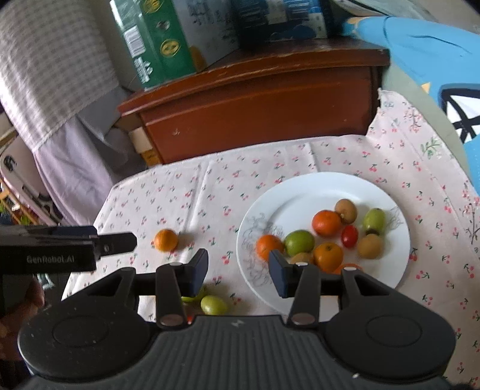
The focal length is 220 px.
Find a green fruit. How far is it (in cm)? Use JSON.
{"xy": [299, 241], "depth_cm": 22.2}
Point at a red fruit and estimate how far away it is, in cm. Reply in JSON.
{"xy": [349, 233], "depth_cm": 21.8}
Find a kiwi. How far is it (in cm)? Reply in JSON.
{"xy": [345, 209], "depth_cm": 23.2}
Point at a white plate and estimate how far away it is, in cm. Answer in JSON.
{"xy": [287, 207], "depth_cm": 29.0}
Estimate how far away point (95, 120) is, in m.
0.50
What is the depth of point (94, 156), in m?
0.52
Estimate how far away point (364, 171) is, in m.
0.30
